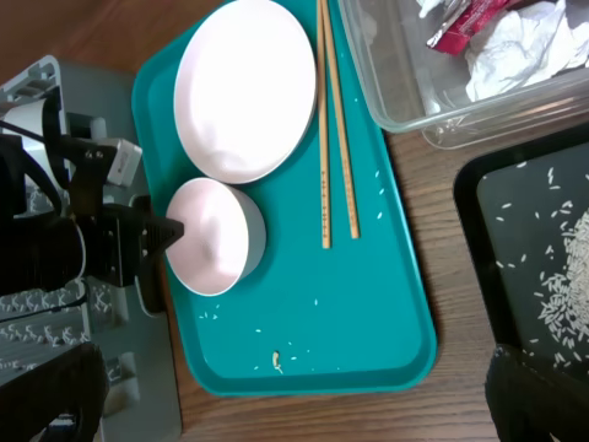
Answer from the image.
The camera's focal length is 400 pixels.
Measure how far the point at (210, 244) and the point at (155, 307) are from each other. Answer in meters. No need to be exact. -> 0.13m
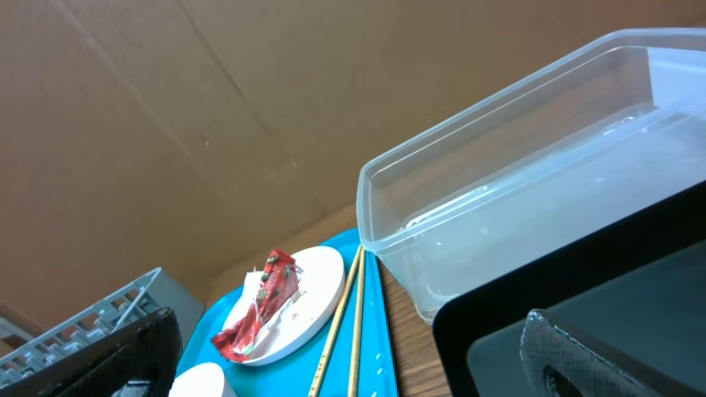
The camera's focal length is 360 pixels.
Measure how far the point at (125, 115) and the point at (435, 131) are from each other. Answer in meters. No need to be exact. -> 0.50m
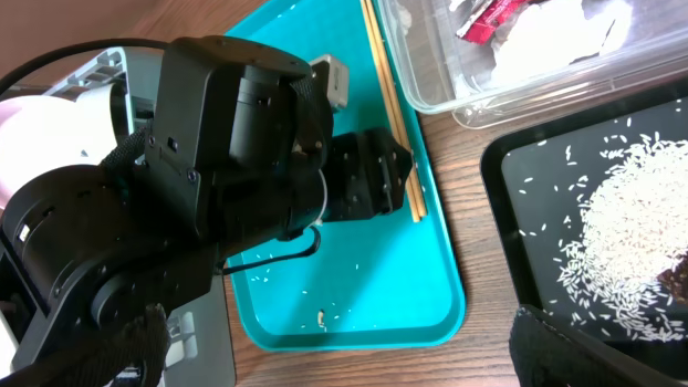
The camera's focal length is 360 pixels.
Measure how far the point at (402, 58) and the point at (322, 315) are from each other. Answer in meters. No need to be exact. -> 0.30m
